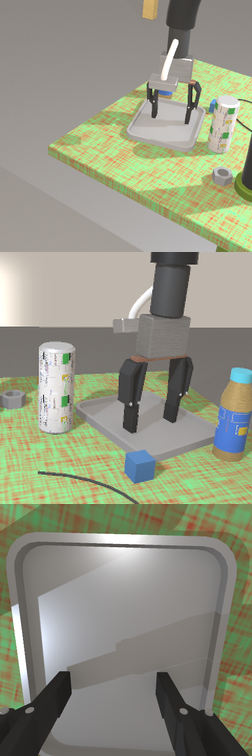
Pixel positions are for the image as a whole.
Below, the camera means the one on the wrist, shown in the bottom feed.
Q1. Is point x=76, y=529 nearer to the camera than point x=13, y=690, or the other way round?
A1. point x=76, y=529

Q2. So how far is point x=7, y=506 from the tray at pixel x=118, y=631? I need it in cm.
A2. around 12.8 cm

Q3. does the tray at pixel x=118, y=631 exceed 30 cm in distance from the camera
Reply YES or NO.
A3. NO

